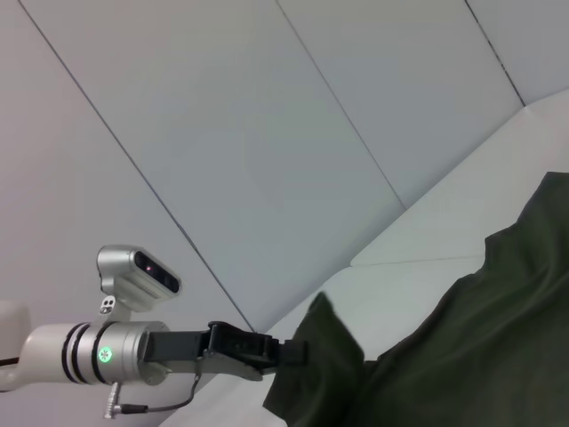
Question: What depth does the camera see pixel 492,374 at? (Unit: cm) Digits only.
Answer: 44.3

Question: What depth does the camera see pixel 404,201 at? (Unit: cm) Digits only.
Answer: 108.7

Question: What depth does the camera see pixel 147,359 at? (Unit: cm) Digits only.
Answer: 45.7

Question: What depth does the camera see pixel 26,272 at? (Unit: cm) Digits only.
Answer: 81.6

Question: What depth does the camera see pixel 370,177 at? (Unit: cm) Digits only.
Answer: 105.9

Question: What depth does the camera see pixel 388,237 at? (Unit: cm) Digits only.
Answer: 97.4

Question: Find the depth of pixel 308,171. (Unit: cm) Digits only.
Answer: 100.8

